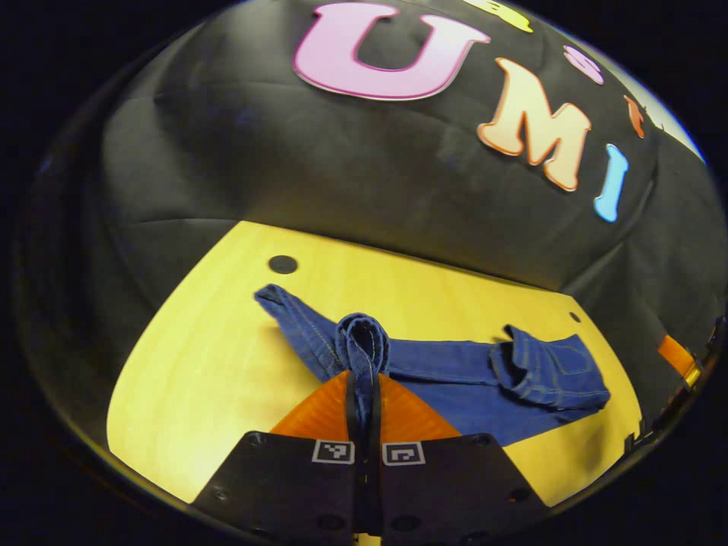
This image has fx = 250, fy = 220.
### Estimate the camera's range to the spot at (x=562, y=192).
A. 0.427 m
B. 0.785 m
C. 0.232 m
A

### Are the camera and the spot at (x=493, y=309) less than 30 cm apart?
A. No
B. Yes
A

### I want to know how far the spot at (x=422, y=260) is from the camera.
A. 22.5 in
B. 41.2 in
A

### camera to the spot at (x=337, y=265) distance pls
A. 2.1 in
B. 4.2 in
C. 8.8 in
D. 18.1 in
D

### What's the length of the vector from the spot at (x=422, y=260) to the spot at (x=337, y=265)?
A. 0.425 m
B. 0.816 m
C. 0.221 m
C

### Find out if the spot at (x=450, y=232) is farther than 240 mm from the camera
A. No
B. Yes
B

